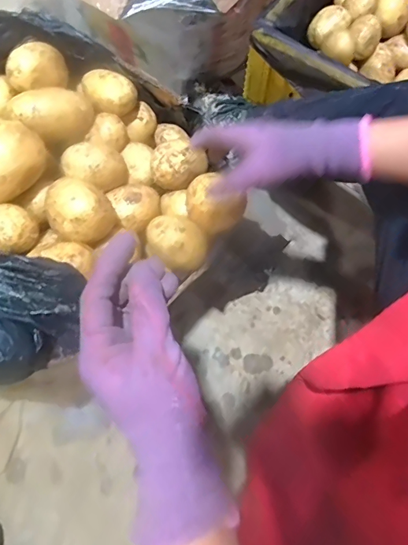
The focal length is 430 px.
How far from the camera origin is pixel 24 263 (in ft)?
1.342

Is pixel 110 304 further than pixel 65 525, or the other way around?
pixel 65 525

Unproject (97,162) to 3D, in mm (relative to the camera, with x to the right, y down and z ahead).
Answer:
(-126, -135, 499)

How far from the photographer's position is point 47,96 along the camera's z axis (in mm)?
484

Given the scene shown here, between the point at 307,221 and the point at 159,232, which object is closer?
the point at 159,232

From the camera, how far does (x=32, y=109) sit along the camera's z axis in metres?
0.473

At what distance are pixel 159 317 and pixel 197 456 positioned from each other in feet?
0.262

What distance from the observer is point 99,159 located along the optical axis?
0.500 meters

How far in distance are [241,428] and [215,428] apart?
0.038 m

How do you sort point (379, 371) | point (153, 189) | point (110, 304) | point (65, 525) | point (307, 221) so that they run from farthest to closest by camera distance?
point (307, 221) → point (65, 525) → point (153, 189) → point (379, 371) → point (110, 304)

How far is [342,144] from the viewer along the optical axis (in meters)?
0.346

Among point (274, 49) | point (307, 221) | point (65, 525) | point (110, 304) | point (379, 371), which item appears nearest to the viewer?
point (110, 304)

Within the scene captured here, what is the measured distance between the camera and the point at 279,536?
0.426 m

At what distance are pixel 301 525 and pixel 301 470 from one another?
0.188 ft

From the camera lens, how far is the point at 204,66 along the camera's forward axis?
2.447ft

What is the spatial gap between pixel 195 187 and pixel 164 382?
27.5 cm

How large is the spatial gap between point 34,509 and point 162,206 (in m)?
0.454

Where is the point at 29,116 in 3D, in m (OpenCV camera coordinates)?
(-0.200, -0.183, 0.474)

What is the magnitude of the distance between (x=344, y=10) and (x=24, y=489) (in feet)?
3.106

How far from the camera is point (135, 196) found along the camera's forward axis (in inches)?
20.51

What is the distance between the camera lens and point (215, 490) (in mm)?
280

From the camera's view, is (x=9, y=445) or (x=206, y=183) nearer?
(x=206, y=183)

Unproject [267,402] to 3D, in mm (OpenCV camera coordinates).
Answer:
(98, 181, 707)
